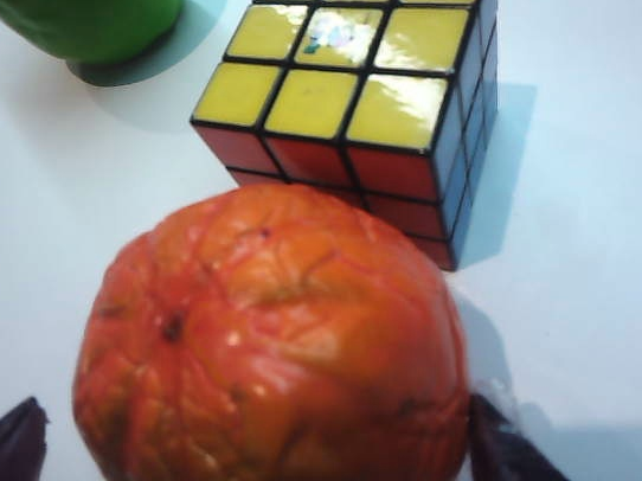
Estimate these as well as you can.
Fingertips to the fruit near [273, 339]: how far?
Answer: The fruit near [273, 339] lies roughly 2.7 cm from the fingertips.
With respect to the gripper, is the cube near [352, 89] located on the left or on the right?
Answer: Aligning the TCP with the cube near [352, 89] requires a shift to the right.
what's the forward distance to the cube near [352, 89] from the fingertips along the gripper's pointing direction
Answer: The along-axis distance from the fingertips to the cube near [352, 89] works out to 4.6 cm.
